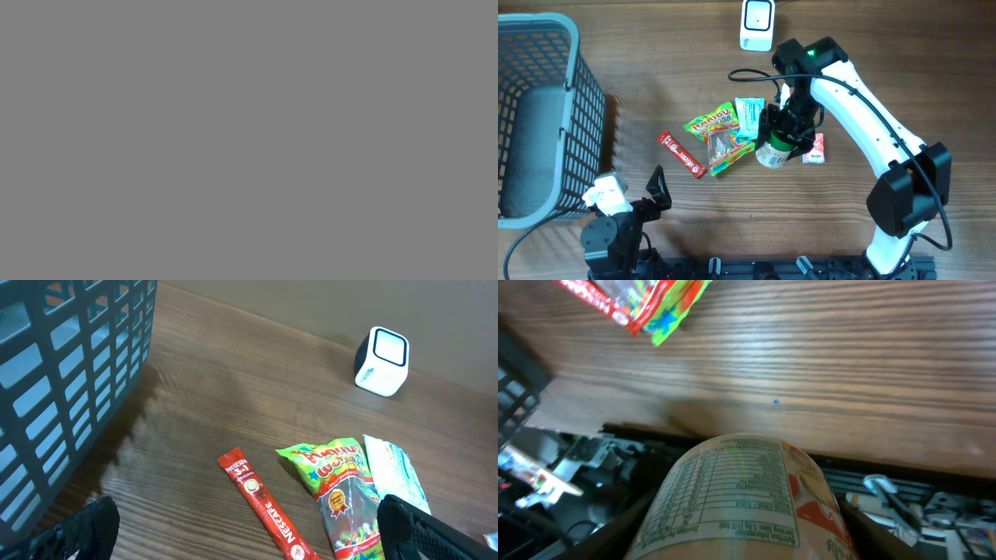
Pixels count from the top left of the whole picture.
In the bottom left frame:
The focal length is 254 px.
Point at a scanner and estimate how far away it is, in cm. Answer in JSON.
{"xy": [380, 362], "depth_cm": 49.1}
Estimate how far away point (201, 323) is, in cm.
52.2
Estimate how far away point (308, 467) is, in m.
0.306
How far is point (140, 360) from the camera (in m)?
0.323
